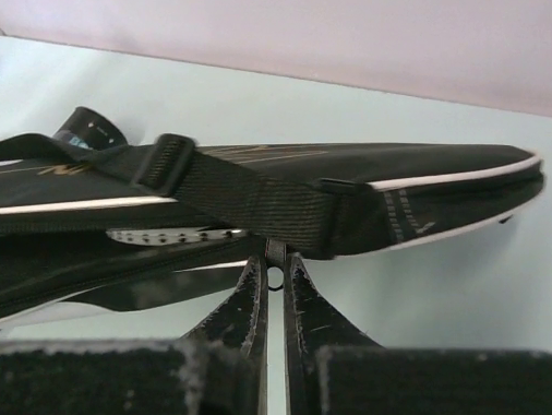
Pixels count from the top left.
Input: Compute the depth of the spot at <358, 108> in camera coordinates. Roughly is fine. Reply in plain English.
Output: Somewhere near 43 cm.
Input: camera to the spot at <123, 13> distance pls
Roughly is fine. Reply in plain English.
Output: Estimated at 57 cm.
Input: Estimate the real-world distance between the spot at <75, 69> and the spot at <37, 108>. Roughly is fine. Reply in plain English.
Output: About 9 cm, straight-line.
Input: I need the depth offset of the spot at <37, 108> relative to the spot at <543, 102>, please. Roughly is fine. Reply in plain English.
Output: Depth difference is 29 cm.
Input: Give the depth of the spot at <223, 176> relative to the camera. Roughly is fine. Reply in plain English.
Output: About 14 cm from the camera.
